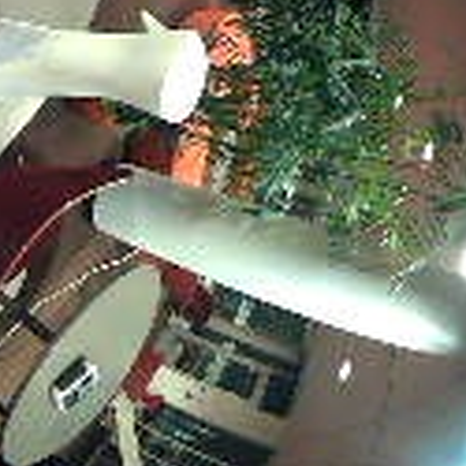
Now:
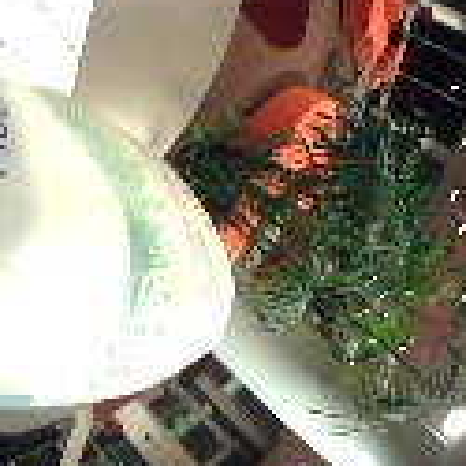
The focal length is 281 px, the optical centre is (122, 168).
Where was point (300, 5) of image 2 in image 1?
out of view
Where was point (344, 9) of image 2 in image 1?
out of view
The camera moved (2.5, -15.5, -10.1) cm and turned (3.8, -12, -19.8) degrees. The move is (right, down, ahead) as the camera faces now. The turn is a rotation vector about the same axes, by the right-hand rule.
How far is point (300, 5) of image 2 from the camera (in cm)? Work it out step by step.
Match in image 1: out of view, so can't triangulate
Estimated depth ≈ 64.4 cm
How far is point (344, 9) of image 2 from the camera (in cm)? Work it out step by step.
Match in image 1: out of view, so can't triangulate
Estimated depth ≈ 284.5 cm
